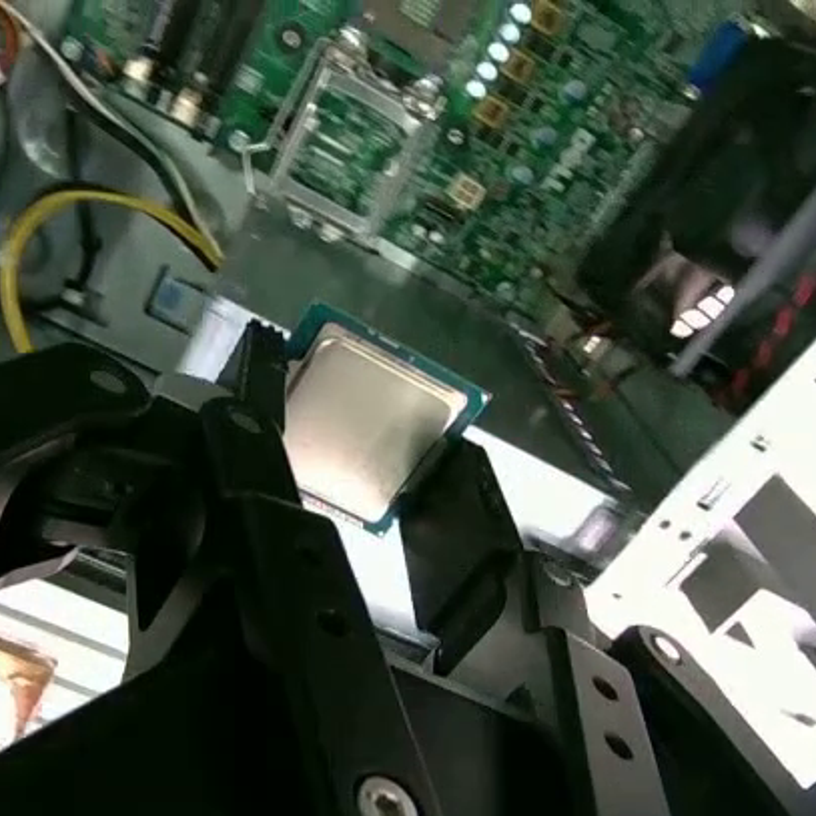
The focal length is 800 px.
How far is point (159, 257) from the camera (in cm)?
35.8
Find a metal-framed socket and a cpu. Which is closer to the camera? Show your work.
Metal-framed socket: pixel (357, 137), depth ≈ 32.1 cm
Cpu: pixel (369, 412), depth ≈ 15.0 cm
Depths: 15.0 < 32.1
Closer: cpu
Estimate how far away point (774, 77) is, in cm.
24.1
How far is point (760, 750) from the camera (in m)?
0.102
